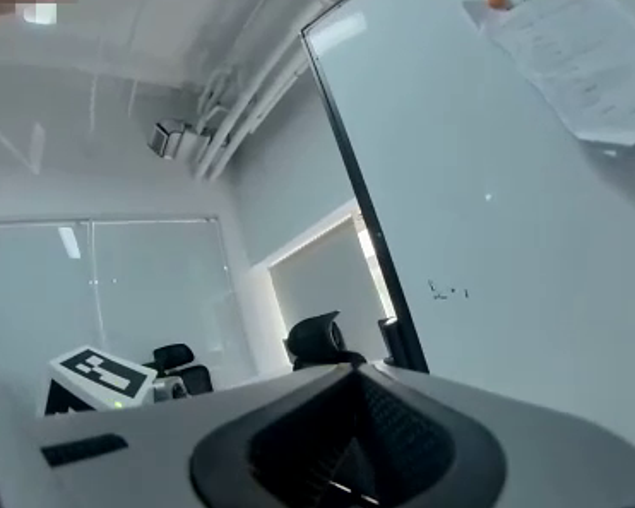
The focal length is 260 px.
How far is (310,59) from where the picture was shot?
16.14 inches

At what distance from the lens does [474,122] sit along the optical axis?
9.97 inches

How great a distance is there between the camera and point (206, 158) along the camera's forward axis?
234.6 cm

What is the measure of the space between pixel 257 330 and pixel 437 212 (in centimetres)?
242.6

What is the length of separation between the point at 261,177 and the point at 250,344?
5.193ft

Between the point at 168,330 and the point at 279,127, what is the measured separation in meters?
1.981

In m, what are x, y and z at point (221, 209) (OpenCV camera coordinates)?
(-1.002, -0.455, 2.634)

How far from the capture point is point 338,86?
0.373m

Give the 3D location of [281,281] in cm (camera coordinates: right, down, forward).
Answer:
(-35.3, 26.7, 253.5)

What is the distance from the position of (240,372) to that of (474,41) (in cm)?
259.6

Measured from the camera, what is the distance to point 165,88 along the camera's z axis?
7.669 feet

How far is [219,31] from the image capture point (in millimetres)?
1915

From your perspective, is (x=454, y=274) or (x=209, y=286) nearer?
(x=454, y=274)

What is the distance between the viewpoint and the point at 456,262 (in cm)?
27.5

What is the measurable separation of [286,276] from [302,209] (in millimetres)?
735

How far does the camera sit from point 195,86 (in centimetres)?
240.0

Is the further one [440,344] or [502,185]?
[440,344]

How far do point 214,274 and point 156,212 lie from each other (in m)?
0.797

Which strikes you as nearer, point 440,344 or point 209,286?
point 440,344

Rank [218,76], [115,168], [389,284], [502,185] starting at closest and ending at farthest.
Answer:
[502,185] → [389,284] → [218,76] → [115,168]

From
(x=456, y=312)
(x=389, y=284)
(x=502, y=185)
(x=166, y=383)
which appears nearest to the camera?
(x=166, y=383)

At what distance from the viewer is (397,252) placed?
32.0 cm

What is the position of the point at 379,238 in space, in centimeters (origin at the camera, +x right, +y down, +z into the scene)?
(8.2, -2.0, 33.6)
